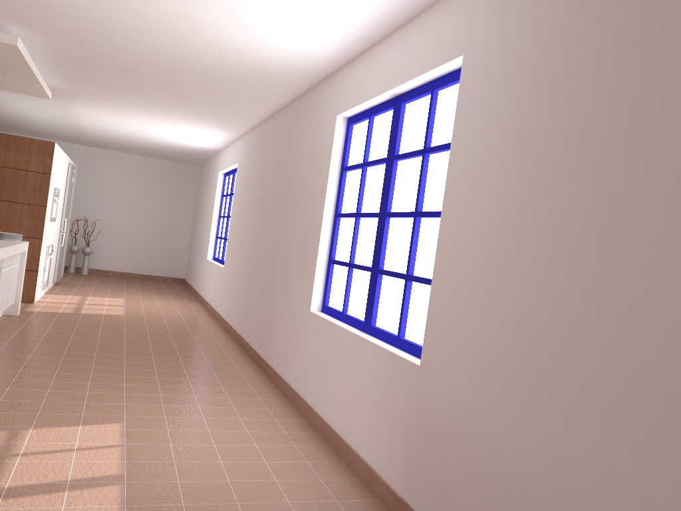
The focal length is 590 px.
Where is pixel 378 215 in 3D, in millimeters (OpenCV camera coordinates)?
(232, -244, 3574)

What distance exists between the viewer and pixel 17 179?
7.11 meters

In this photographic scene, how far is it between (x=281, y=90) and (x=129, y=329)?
312cm

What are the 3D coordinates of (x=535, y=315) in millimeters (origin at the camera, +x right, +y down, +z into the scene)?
(664, 205, 2012)

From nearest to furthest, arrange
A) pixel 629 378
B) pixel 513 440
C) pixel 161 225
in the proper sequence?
pixel 629 378 → pixel 513 440 → pixel 161 225

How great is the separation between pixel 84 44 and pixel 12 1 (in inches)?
30.7

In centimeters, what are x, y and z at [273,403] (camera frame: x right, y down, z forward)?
(-49, 108, 432)

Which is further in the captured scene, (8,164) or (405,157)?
(8,164)

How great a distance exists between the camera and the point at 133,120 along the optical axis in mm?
7831

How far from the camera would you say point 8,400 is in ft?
11.7

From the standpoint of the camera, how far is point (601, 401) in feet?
5.58

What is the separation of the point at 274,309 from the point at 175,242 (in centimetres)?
771

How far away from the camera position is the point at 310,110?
16.2 ft

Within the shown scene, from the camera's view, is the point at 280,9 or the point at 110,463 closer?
the point at 110,463

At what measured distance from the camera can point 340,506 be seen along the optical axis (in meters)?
2.76

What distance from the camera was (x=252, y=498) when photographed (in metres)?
2.71

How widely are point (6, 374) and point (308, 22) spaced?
3.14 meters

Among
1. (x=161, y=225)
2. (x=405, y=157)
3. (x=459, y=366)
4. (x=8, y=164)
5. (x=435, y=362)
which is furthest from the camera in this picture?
(x=161, y=225)

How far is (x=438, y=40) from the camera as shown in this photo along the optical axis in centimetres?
293

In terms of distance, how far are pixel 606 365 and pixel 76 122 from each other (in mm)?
8702

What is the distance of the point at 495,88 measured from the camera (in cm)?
241

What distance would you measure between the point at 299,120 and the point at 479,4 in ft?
9.25

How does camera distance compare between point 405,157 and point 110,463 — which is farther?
point 405,157
